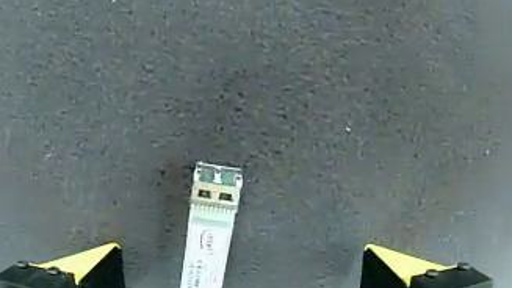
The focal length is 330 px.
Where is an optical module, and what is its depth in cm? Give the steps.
Position in the image: (212, 241)
Edge pixels: (186, 239), (230, 245)
Apparent span = √((230 − 186)² + (245 − 239)²) = 44 px
Physical span ≈ 1.3 cm
Distance from the camera = focal length × physical span ÷ apparent span = 330 × 1.3 ÷ 44 = 9.8 cm
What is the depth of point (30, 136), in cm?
9.7
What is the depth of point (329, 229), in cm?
10.8
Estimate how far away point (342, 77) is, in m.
0.100
